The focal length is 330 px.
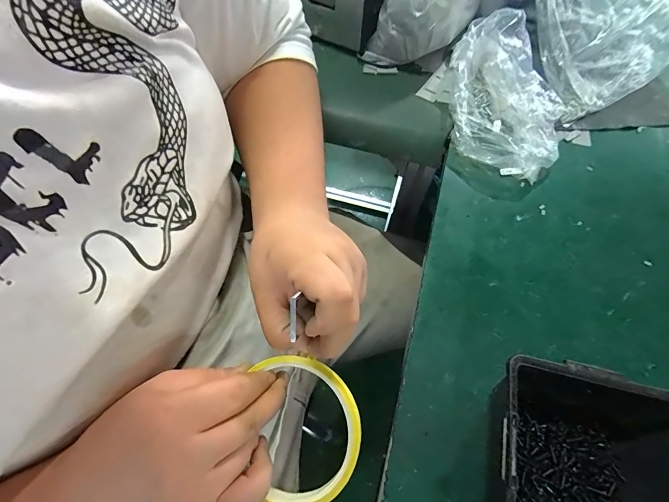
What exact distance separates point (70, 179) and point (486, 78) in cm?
44.4

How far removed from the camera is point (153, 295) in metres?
0.219

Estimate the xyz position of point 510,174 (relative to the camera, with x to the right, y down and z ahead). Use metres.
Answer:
(0.196, -0.084, 0.373)

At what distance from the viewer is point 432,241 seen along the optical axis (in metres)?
0.333

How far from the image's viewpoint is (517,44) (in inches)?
14.72

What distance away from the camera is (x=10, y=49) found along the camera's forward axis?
0.136m

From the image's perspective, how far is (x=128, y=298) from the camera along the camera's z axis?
19.4 cm

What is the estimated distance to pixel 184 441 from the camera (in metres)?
0.176

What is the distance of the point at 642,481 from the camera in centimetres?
22.6

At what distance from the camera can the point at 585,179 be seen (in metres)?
0.376

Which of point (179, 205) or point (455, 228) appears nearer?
point (179, 205)

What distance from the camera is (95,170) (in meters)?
0.174

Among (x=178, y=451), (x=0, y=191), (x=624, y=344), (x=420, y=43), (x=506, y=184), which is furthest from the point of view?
(x=420, y=43)

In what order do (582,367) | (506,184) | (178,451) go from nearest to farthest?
(178,451), (582,367), (506,184)

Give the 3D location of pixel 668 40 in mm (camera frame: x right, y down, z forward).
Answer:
(444, -279, 447)

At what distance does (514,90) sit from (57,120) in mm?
427

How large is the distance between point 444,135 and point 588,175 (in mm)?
167

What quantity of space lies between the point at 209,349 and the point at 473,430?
220mm

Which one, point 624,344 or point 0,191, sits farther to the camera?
point 624,344

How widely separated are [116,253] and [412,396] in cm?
23.6

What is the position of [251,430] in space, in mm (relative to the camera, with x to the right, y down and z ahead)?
(-50, 108, 199)

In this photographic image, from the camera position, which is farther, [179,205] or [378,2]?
[378,2]

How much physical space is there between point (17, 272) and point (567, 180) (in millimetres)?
469
